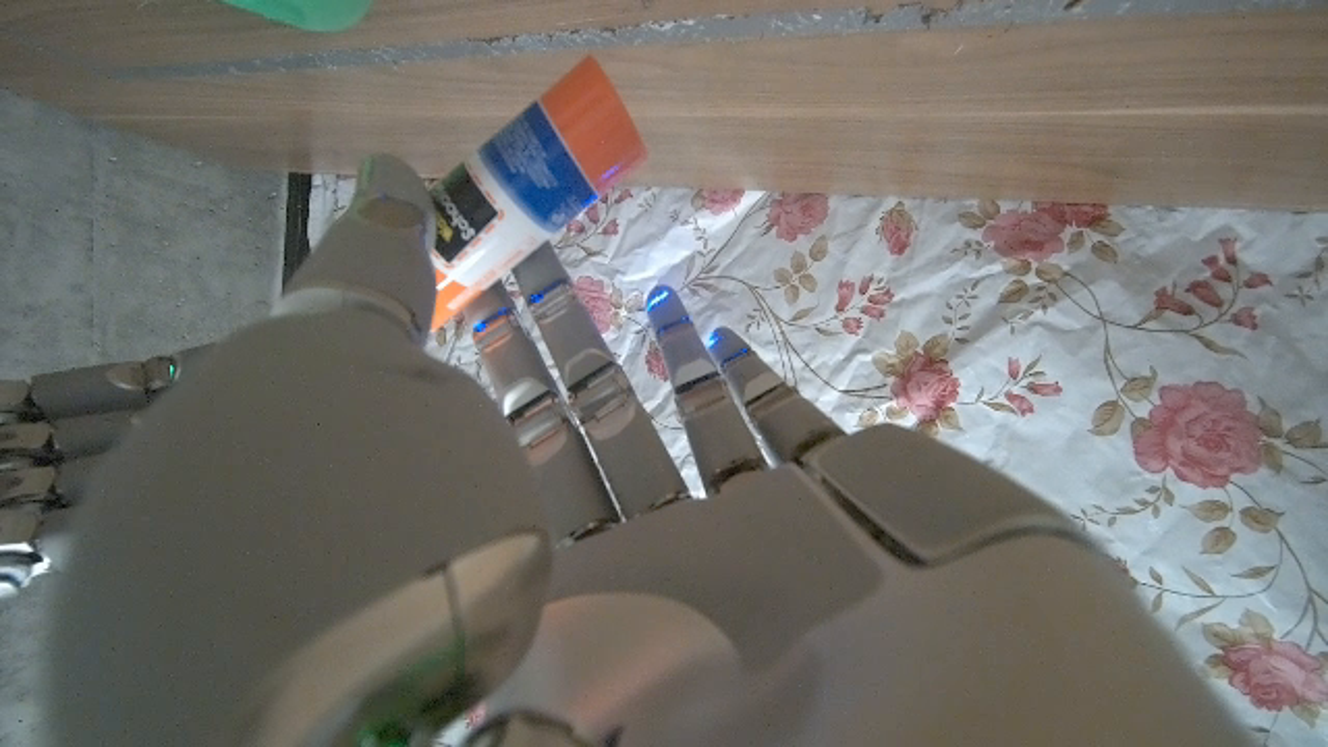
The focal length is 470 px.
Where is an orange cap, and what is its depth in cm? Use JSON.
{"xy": [584, 104], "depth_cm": 11.0}
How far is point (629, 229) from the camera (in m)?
0.56
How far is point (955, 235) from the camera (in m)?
0.45
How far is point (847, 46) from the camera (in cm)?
25.5
